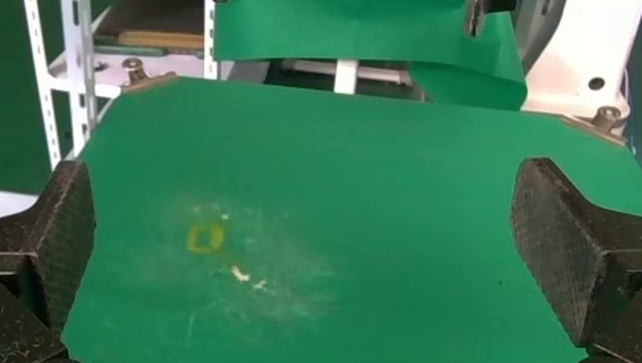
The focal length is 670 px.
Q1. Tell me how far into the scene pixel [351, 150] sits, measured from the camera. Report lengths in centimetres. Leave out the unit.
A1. 76.9

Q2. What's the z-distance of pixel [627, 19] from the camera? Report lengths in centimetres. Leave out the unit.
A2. 216.3

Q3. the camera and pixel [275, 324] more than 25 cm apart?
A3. Yes

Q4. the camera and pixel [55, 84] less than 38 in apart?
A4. No

